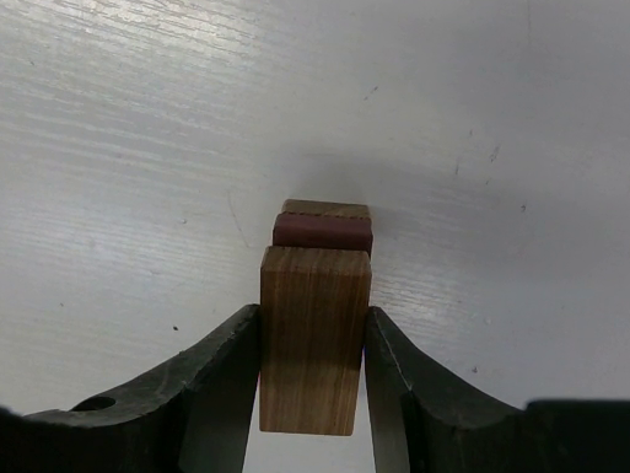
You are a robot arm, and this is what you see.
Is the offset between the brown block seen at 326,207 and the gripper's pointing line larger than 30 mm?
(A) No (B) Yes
A
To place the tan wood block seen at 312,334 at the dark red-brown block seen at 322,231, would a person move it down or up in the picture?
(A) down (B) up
B
